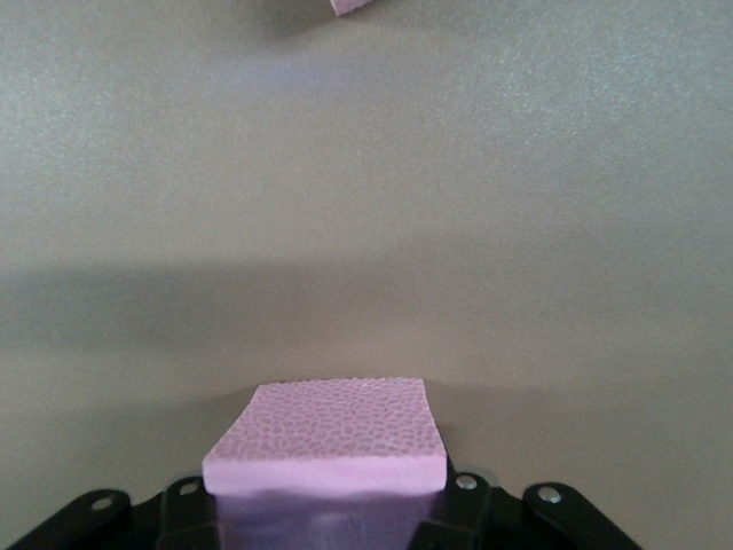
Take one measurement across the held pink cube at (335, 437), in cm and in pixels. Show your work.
True size ~ 5.9 cm
Opposite edges: (219, 439), (439, 436)
Size in the image = sqrt((439 - 219)**2 + (439 - 436)**2) = 220 px
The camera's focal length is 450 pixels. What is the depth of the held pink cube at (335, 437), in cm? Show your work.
Depth = focal length * true size / size in the image = 450 * 5.9 / 220 = 12.1 cm
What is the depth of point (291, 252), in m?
0.15
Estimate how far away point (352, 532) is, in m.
0.11
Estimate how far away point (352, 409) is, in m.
0.13
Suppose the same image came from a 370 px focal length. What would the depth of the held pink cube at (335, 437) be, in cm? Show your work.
Depth = focal length * true size / size in the image = 370 * 5.9 / 220 = 9.9 cm
